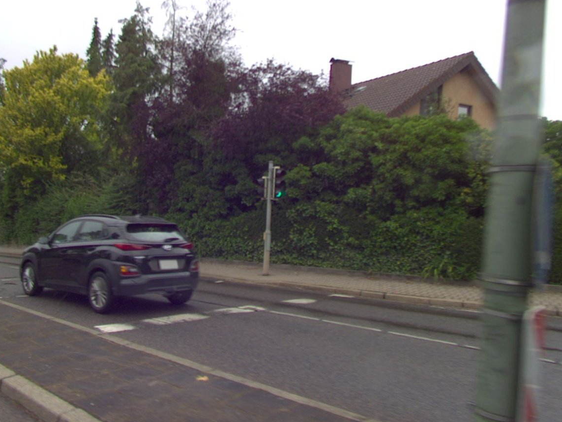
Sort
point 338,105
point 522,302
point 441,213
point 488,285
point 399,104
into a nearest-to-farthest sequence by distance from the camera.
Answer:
point 522,302 → point 488,285 → point 441,213 → point 338,105 → point 399,104

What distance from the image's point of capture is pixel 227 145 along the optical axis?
55.9 feet

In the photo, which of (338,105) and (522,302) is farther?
(338,105)

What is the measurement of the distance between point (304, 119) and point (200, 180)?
15.9 feet

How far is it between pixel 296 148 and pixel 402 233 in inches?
185

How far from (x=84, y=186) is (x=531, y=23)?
26858mm

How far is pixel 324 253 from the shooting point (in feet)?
45.7

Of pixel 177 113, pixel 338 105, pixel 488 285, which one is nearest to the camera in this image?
pixel 488 285

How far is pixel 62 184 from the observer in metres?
25.2

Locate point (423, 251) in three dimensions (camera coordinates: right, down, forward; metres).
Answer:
(3.36, 0.95, 12.44)

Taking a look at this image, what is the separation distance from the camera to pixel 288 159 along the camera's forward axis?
15346 mm

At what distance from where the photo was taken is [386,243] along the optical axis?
42.3 ft

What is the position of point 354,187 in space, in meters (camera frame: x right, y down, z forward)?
(1.90, -0.61, 13.43)

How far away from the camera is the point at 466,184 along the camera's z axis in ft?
41.8

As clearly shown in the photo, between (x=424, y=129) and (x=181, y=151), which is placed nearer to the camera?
(x=424, y=129)

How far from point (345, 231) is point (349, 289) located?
275 centimetres

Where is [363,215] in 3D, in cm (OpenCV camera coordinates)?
(214, 11, 1341)

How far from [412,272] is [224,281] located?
256 inches

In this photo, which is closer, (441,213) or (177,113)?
(441,213)

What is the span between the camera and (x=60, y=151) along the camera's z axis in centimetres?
2690

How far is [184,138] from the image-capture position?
18.3m

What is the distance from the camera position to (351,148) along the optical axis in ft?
44.8

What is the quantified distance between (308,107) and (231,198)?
4.15 meters
